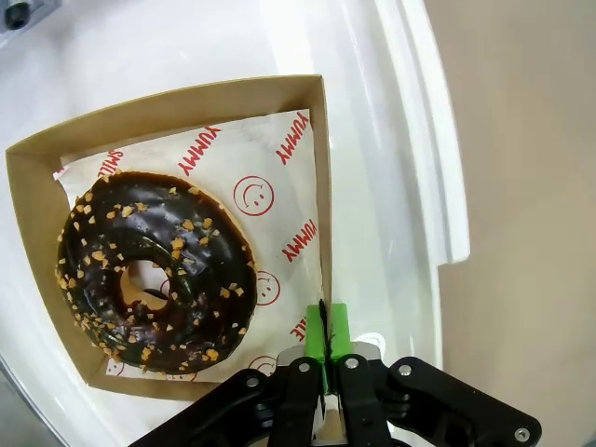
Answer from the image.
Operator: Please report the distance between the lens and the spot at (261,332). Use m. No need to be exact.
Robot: ~0.16 metres
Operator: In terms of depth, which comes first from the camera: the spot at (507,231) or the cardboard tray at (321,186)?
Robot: the cardboard tray at (321,186)
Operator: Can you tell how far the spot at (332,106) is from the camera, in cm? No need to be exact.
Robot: ~13 centimetres
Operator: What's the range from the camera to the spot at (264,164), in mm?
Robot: ~140 millimetres
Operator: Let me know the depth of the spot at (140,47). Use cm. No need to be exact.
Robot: ~12 centimetres
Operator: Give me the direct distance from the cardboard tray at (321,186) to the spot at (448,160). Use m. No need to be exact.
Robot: ~0.05 metres
